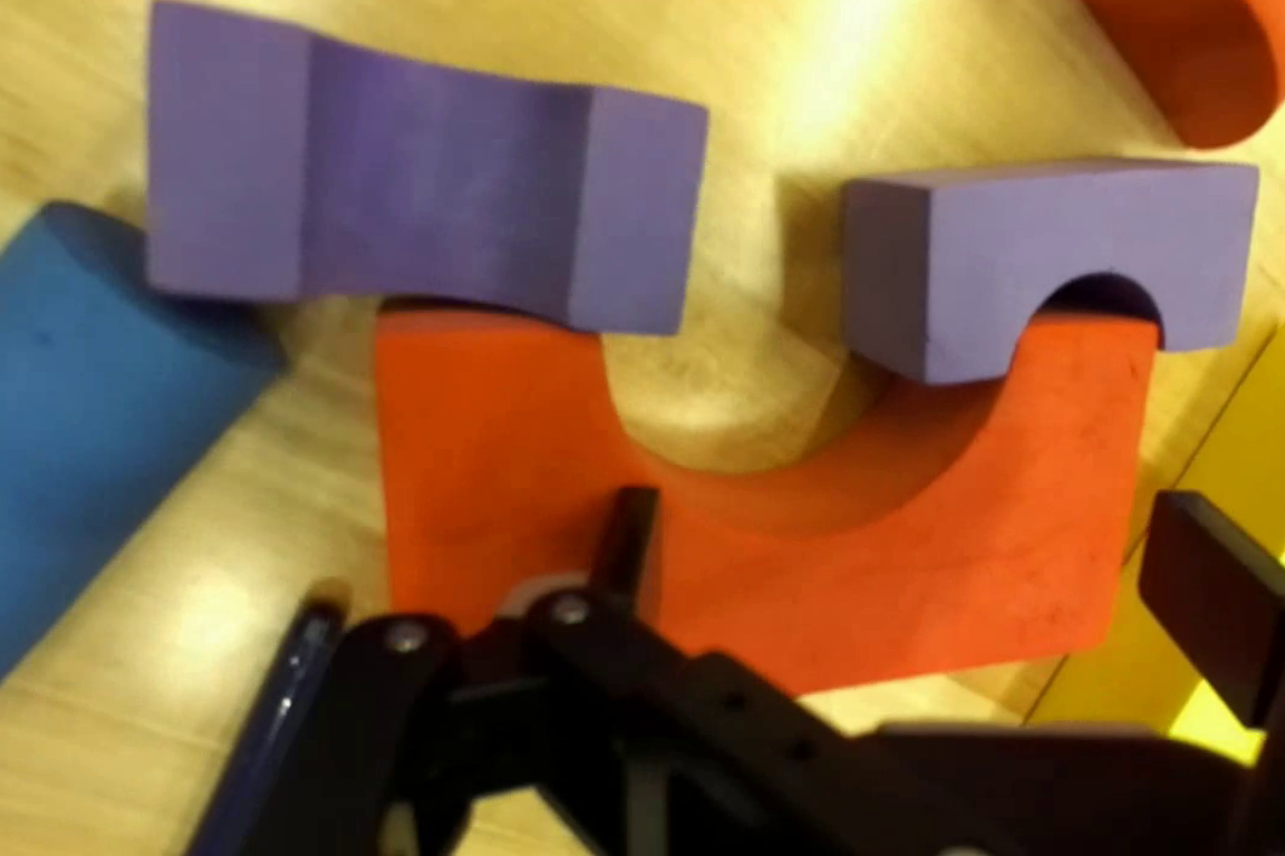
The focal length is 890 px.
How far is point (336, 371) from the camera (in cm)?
16.7
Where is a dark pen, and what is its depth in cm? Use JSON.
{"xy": [276, 710], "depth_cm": 17.7}
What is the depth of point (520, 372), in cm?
14.1
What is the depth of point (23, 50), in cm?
13.8
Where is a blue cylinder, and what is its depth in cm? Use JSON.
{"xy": [79, 432], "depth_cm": 12.8}
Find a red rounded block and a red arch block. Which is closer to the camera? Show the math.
Red rounded block: at (1228, 56), depth: about 17.8 cm
Red arch block: at (476, 469), depth: about 14.4 cm
Comparison: 14.4 < 17.8
Closer: red arch block
